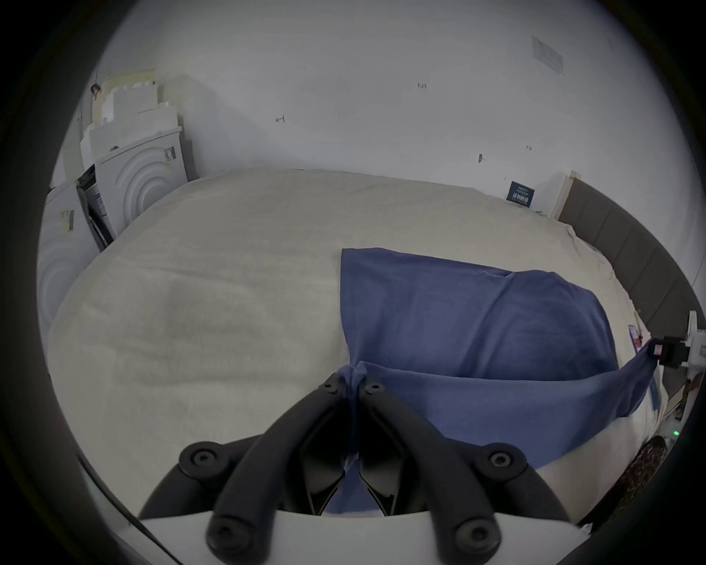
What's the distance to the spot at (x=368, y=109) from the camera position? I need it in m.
0.708 m
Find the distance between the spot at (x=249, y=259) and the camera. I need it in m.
0.334 m
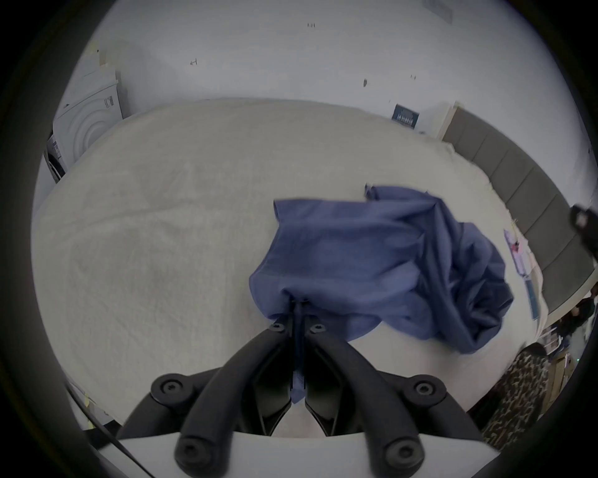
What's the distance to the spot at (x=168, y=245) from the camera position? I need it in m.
0.165 m
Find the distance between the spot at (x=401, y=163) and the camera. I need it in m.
0.361 m
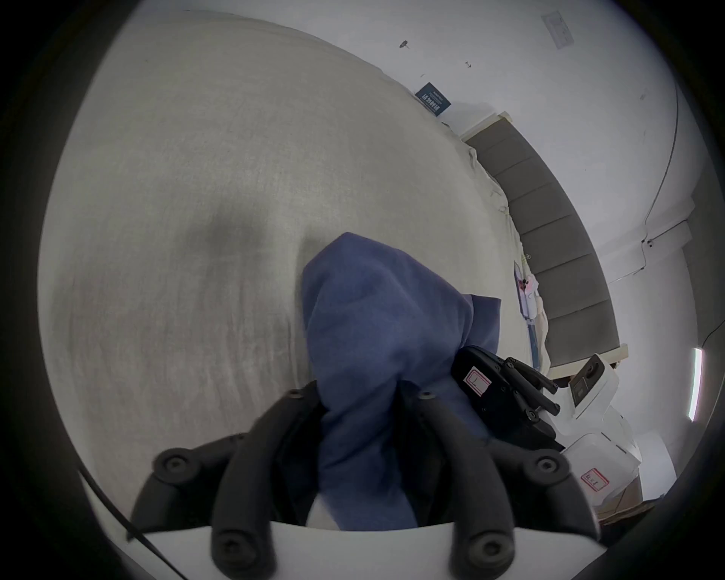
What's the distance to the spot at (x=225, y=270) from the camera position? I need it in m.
0.089 m
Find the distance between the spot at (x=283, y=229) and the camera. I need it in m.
0.115 m
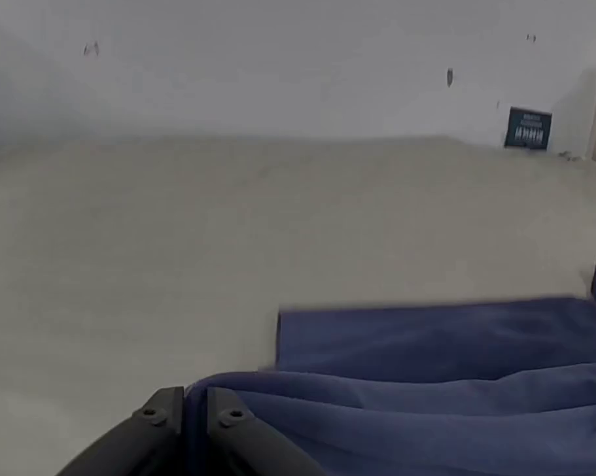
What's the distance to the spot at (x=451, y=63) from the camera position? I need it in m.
0.903 m
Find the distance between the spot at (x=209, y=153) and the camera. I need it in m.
0.781 m
